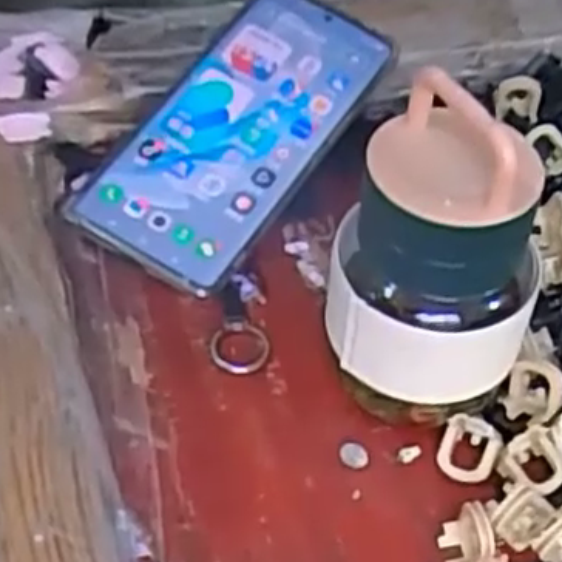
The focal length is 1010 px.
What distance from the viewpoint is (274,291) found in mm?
447

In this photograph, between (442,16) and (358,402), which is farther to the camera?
(442,16)

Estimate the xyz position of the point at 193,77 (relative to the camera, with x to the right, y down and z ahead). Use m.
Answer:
(-0.039, -0.092, 0.479)

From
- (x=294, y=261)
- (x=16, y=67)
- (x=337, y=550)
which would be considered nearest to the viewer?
(x=337, y=550)

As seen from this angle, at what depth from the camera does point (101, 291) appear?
44.3 cm

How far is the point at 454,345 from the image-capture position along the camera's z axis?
1.161 feet

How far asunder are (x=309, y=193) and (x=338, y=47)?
0.078 m

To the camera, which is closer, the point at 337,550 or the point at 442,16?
the point at 337,550

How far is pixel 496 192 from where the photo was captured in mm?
315

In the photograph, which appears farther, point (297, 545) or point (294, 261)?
point (294, 261)

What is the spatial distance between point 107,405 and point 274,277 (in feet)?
0.313

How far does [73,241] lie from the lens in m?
0.452

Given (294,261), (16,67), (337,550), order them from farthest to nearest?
1. (16,67)
2. (294,261)
3. (337,550)

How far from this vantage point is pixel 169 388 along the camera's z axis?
40.9 centimetres

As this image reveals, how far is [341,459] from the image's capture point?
379mm

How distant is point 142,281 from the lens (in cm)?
44.4

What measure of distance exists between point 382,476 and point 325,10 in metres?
0.242

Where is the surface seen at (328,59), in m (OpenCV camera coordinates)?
(0.023, -0.104, 0.489)

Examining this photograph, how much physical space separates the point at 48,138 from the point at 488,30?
0.222 m

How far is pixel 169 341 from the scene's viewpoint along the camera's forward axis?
1.384 feet

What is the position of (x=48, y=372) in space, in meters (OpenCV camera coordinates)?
(-0.086, 0.035, 0.388)

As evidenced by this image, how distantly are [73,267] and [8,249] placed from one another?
0.029 meters
